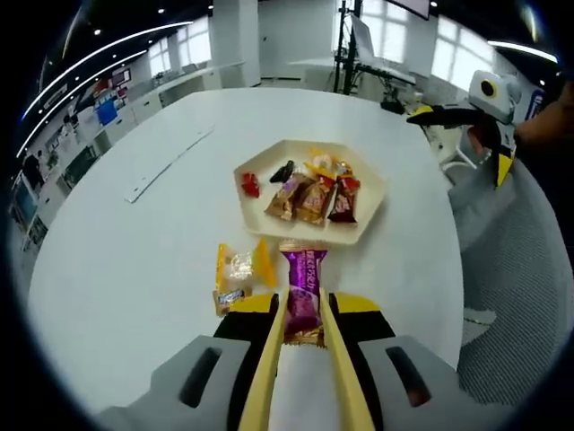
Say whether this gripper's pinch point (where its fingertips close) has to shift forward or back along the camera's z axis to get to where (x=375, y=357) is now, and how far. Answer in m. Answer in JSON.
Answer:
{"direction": "back", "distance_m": 0.077}

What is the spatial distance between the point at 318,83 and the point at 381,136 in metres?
2.031

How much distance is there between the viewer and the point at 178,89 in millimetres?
2055

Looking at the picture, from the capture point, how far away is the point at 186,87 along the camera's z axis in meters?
2.039

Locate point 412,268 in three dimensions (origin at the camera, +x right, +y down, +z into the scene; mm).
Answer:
(139, 69, 202)

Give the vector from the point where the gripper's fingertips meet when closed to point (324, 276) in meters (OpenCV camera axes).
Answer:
(0.028, 0.019, 0.076)

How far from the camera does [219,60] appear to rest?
288.2cm

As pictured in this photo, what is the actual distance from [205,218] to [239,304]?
0.197m

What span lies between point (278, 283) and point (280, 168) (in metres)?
0.177

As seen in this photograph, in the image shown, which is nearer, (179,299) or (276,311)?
(276,311)

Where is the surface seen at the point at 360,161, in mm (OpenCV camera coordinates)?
(95, -84, 288)

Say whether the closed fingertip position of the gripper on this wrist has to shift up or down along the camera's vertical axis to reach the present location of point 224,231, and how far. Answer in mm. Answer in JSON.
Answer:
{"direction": "up", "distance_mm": 27}

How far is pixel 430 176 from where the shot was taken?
322 millimetres

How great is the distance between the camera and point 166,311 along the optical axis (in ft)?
0.523

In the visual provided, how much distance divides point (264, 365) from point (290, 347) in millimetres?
129

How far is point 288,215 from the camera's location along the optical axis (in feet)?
0.759

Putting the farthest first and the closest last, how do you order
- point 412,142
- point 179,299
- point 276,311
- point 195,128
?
1. point 195,128
2. point 412,142
3. point 179,299
4. point 276,311

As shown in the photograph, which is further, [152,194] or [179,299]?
[152,194]

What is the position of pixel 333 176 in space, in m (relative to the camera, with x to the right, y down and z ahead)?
(0.048, -0.054, 0.275)

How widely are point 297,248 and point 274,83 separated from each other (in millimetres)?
4727

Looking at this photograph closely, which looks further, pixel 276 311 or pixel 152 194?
pixel 152 194

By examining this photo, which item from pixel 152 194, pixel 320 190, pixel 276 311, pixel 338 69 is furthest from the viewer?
pixel 338 69

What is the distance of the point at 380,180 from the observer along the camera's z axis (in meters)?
0.255

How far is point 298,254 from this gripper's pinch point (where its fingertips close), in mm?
31

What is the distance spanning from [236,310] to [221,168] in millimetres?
298

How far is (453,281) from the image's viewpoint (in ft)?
0.599

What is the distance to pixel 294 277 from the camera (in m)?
0.137
